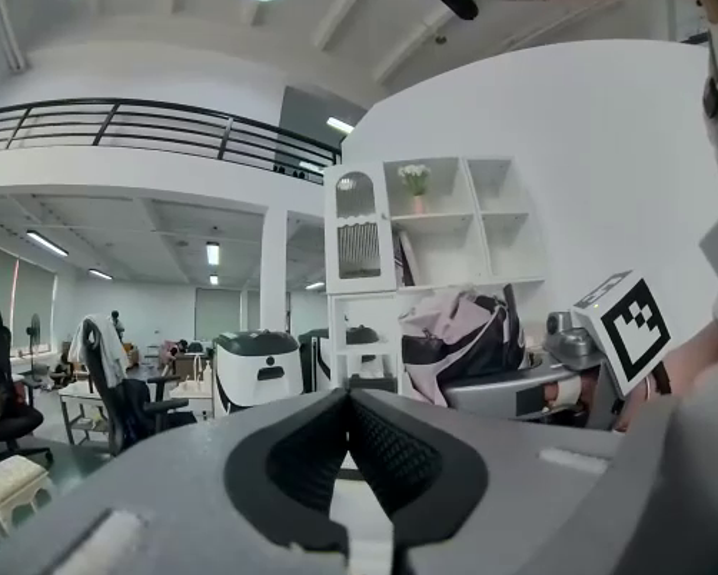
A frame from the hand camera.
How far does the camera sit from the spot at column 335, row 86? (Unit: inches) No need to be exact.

114 inches

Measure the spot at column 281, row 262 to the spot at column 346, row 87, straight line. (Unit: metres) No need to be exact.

3.49 metres

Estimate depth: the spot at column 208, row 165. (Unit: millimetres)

1712 millimetres

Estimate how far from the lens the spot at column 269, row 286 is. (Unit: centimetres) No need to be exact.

200 centimetres

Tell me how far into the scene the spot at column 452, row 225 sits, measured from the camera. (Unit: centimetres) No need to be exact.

101 centimetres

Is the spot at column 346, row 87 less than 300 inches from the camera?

yes

